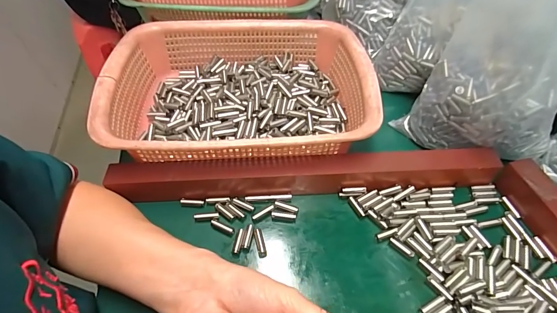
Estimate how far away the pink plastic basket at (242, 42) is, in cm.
39.1
